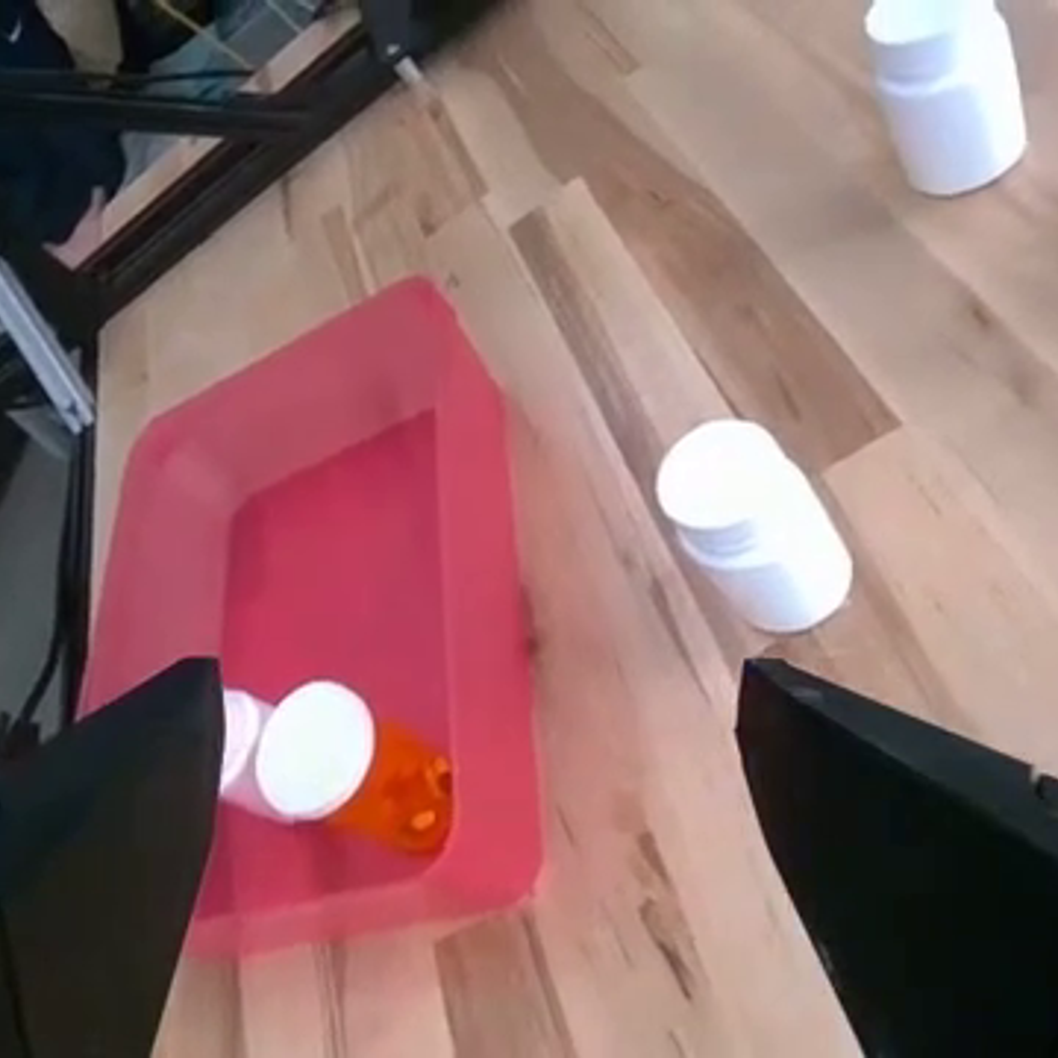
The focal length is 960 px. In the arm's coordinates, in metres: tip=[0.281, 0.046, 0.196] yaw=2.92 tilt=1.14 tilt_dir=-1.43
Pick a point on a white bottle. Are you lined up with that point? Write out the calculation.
White bottle: at (736, 498)
Where the gripper would land if it went straight down: (947, 1000)
Gap right in the picture ≈ 0.000 m
Gap up in the picture ≈ 0.116 m
Picture right, in the arm's axes = (cos(yaw), sin(yaw)) = (cos(2.92), sin(2.92)) = (-0.976, 0.220)
Picture up, in the arm's axes = (-sin(yaw), cos(yaw)) = (-0.220, -0.976)
Move = gap right × picture right + gap up × picture up = 0.000 × (-0.976, 0.220) + 0.116 × (-0.220, -0.976) = (-0.026, -0.113) m
Target = tip + move = (0.281, 0.046) + (-0.026, -0.113) = (0.255, -0.067) m
Length of the move = √((-0.026)² + (-0.113)²) = 0.116 m
Lined up (within 0.02 m)? 0.116 ≥ 0.02, so no
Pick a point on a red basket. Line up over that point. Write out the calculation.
Red basket: at (312, 559)
Where the gripper would land if it went straight down: (947, 1000)
Gap right in the picture ≈ -0.213 m
Gap up in the picture ≈ 0.219 m
Picture right, in the arm's axes = (cos(yaw), sin(yaw)) = (cos(2.92), sin(2.92)) = (-0.976, 0.220)
Picture up, in the arm's axes = (-sin(yaw), cos(yaw)) = (-0.220, -0.976)
Move = gap right × picture right + gap up × picture up = -0.213 × (-0.976, 0.220) + 0.219 × (-0.220, -0.976) = (0.160, -0.261) m
Target = tip + move = (0.281, 0.046) + (0.160, -0.261) = (0.441, -0.215) m
Length of the move = √(0.160² + (-0.261)²) = 0.306 m
Lined up to begin with (within 0.02 m)? 0.306 ≥ 0.02, so no
